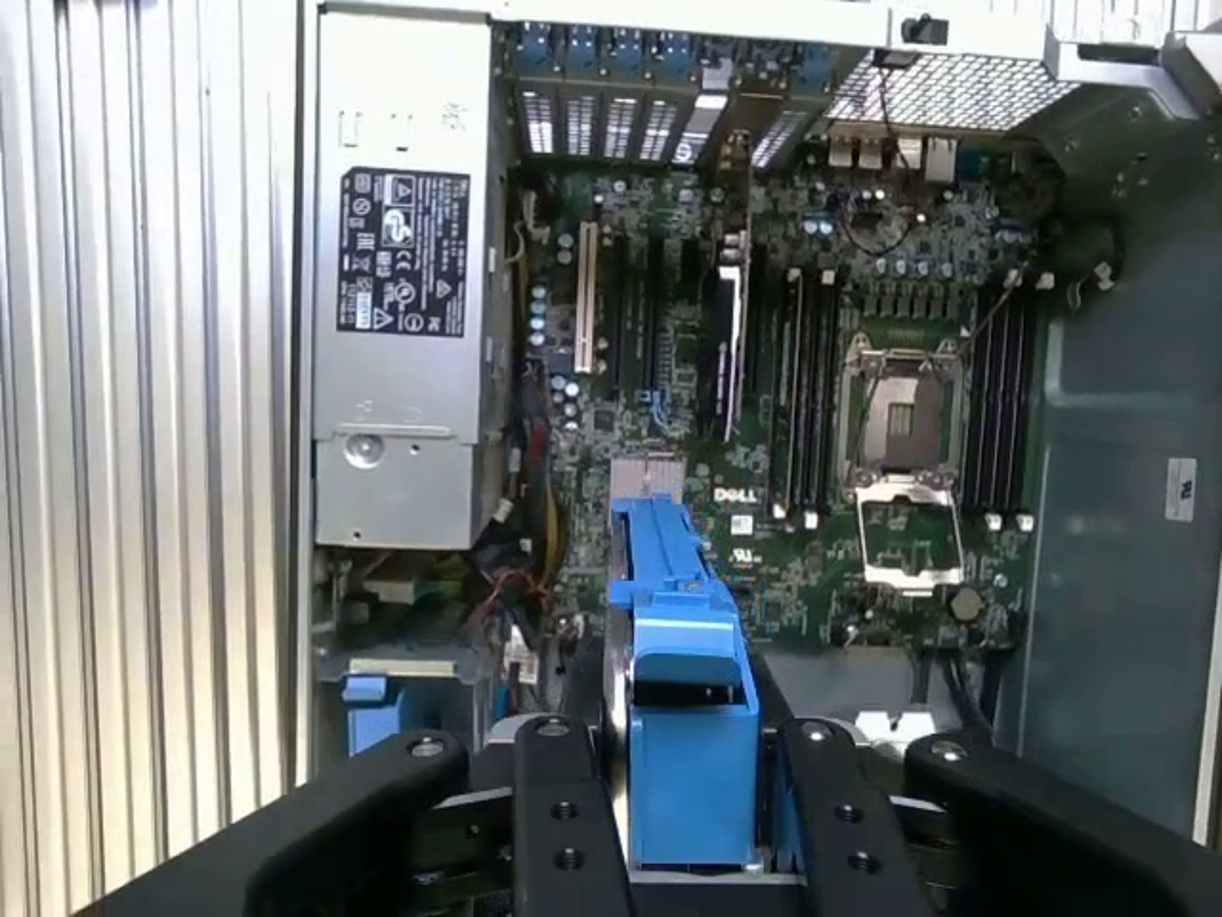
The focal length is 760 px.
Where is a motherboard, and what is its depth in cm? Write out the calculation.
Pixel: (799, 354)
Opposite edges: (780, 640), (790, 174)
Size in the image = √((790 − 780)² + (640 − 174)²) = 466 px
True size ≈ 28.4 cm
Depth = focal length × true size / size in the image = 760 × 28.4 / 466 = 46.3 cm
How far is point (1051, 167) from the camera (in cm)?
45.3
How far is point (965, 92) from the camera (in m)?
0.36
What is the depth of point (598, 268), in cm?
44.2
